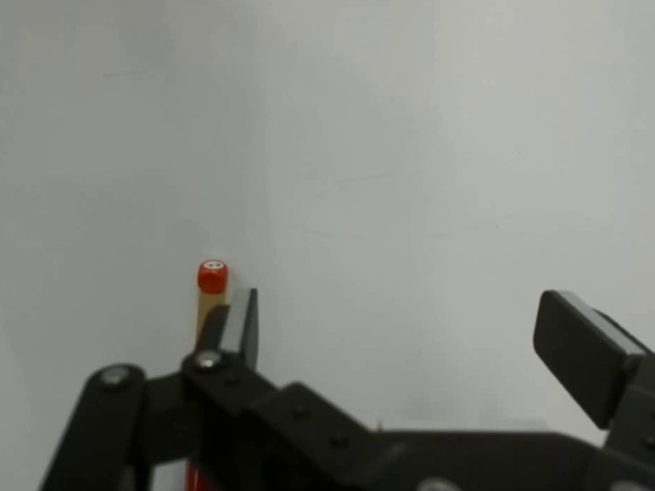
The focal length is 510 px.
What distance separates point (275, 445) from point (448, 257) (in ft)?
0.473

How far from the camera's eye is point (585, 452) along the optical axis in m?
0.092

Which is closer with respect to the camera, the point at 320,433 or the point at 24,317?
the point at 320,433

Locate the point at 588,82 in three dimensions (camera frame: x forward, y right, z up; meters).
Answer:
(0.191, 0.094, 0.059)

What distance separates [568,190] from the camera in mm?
206

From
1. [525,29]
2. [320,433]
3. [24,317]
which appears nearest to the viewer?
[320,433]

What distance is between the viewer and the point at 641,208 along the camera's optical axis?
0.682 feet

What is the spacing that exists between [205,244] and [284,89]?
72mm

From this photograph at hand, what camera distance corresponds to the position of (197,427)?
0.113 m

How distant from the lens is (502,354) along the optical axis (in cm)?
23.3

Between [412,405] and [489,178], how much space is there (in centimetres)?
11.1

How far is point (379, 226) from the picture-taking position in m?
0.212

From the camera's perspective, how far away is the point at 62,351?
23.8cm

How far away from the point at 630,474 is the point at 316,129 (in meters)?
0.151

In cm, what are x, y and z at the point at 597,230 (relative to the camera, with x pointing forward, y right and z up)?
(21.1, 10.7, 0.6)

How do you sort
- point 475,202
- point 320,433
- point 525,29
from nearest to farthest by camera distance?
point 320,433 → point 525,29 → point 475,202

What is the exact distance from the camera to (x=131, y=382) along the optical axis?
103mm

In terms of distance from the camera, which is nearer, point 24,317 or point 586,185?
point 586,185

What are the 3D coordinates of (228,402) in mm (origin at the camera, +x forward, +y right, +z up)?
(101, -20, -31)

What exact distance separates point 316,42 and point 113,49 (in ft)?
0.249

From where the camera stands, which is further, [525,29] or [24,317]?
[24,317]

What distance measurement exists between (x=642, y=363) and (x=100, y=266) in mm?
199

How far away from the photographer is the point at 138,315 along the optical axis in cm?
22.9
